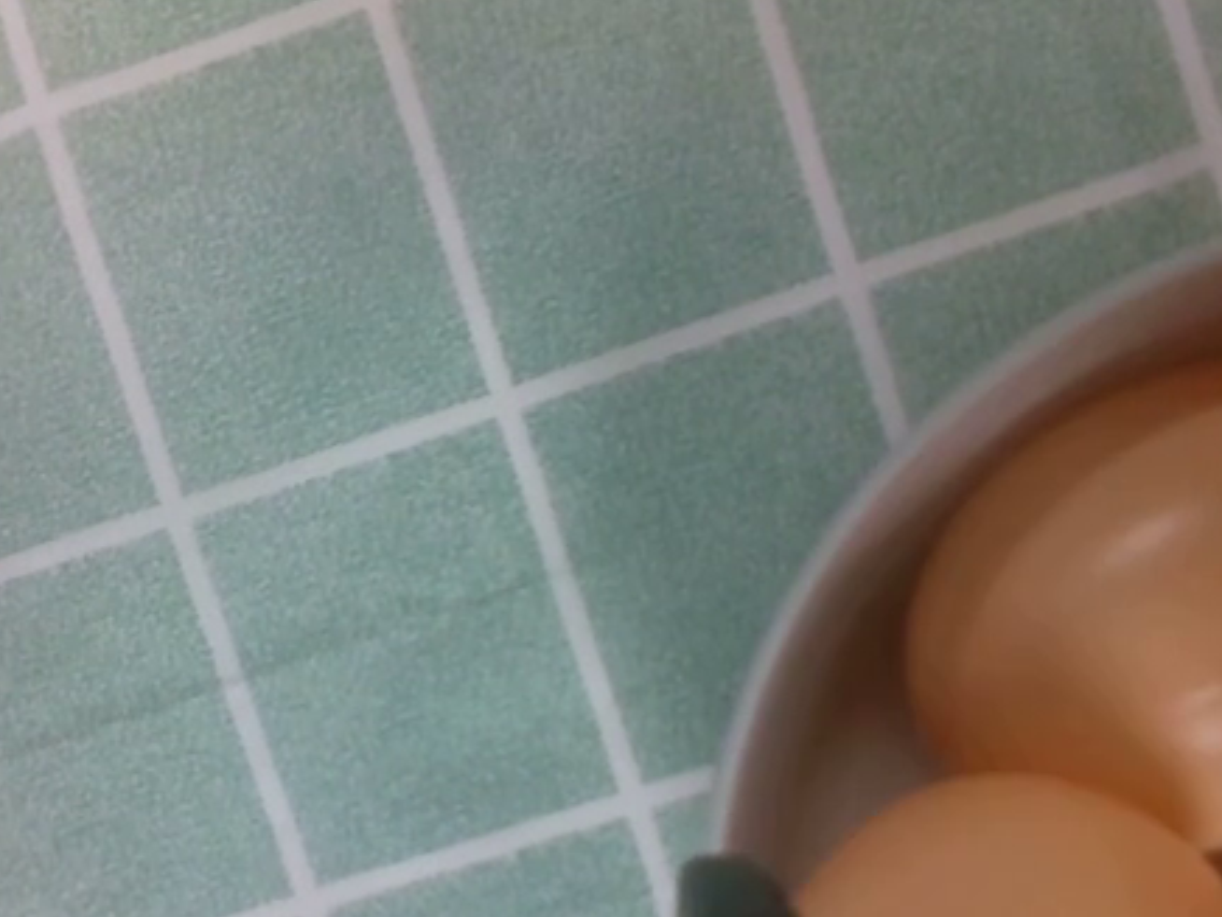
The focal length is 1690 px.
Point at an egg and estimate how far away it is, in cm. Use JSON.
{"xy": [1142, 607], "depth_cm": 15.5}
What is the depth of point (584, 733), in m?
0.20
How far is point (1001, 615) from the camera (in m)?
0.16
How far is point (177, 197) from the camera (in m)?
0.20
